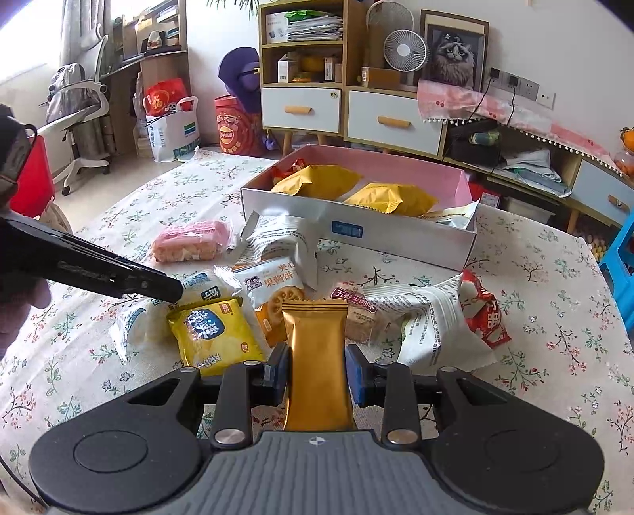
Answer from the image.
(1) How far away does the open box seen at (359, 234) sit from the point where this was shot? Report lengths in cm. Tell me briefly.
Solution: 29.1 centimeters.
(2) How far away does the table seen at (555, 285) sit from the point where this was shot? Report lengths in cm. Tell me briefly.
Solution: 26.4 centimeters.
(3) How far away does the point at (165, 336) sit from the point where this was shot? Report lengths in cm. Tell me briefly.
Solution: 20.8 centimeters.
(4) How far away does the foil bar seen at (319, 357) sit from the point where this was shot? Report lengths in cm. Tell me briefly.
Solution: 13.0 centimeters.
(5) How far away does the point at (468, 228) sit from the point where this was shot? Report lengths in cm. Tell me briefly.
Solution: 26.0 centimeters.
